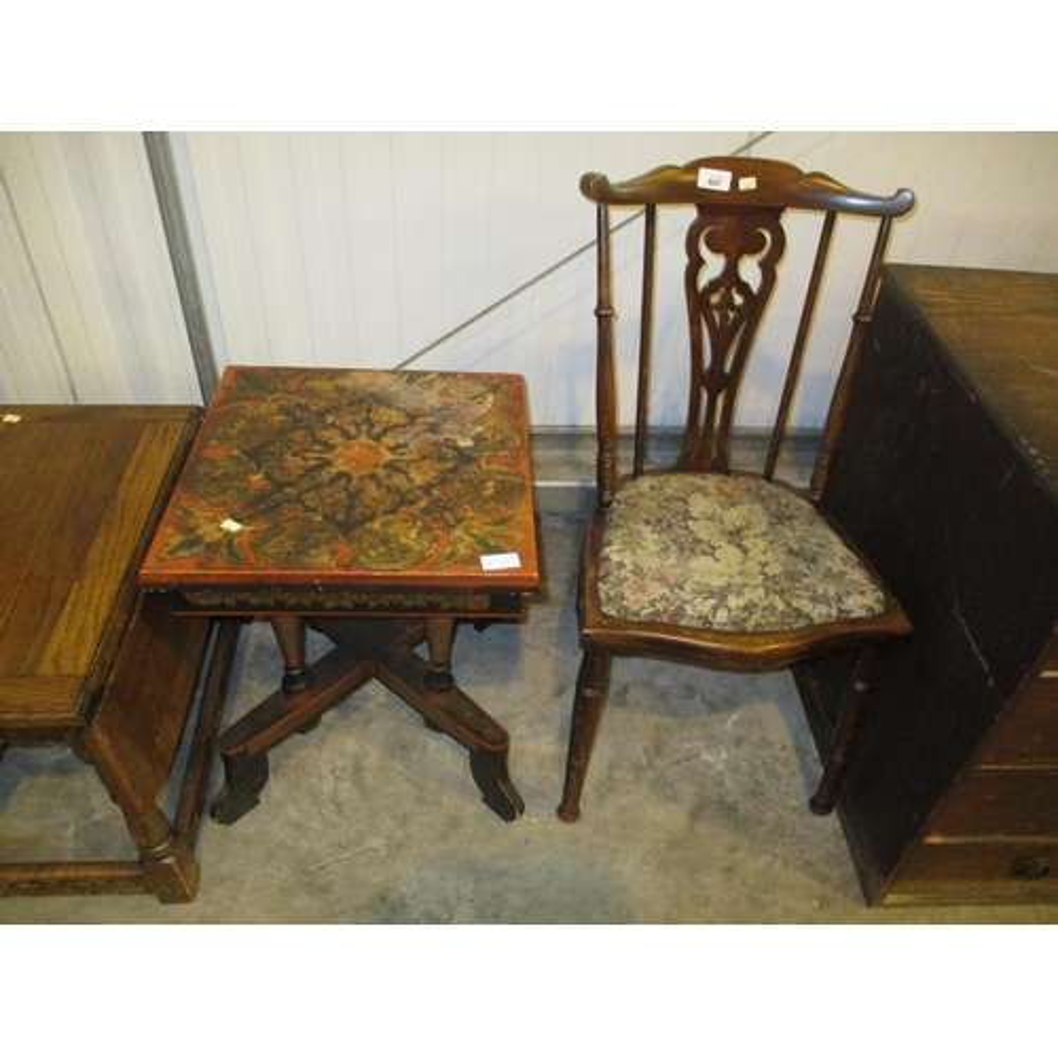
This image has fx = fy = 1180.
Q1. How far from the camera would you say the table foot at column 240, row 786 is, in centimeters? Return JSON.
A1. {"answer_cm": 171.3}

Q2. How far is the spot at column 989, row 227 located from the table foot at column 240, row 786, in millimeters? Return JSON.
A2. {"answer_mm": 1468}

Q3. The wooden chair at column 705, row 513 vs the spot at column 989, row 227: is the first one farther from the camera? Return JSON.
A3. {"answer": false}

